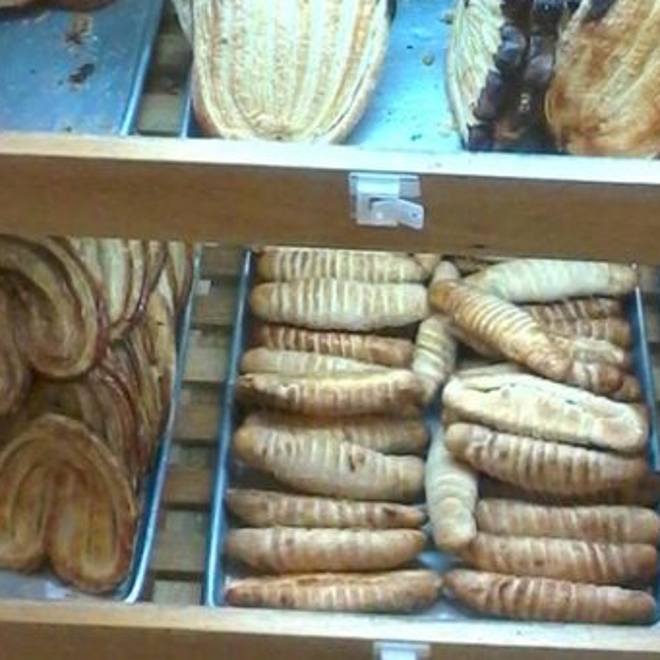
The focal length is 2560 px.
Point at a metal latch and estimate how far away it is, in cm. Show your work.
Pixel: (388, 200)
Opposite edges: (351, 192), (424, 210)
Apparent size = √((424 − 351)² + (210 − 192)²) = 75 px
Actual size ≈ 6.3 cm
Distance from the camera = focal length × actual size ÷ apparent size = 2560 × 6.3 ÷ 75 = 215.0 cm
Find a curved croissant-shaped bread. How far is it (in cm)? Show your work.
Pixel: (339, 591)
Opposite edges: (225, 593), (440, 591)
Apparent size = √((440 − 225)² + (593 − 591)²) = 215 px
Actual size ≈ 20.5 cm
Distance from the camera = focal length × actual size ÷ apparent size = 2560 × 20.5 ÷ 215 = 244.1 cm
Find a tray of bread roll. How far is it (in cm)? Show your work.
Pixel: (440, 442)
Opposite edges: (223, 415), (657, 469)
Apparent size = √((657 − 223)² + (469 − 415)²) = 437 px
Actual size ≈ 43.2 cm
Distance from the camera = focal length × actual size ÷ apparent size = 2560 × 43.2 ÷ 437 = 253.1 cm
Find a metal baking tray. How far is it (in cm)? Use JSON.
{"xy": [432, 554], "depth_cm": 250.8}
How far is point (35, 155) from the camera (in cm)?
212.5
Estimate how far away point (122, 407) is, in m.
2.565
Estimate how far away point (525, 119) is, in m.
2.354
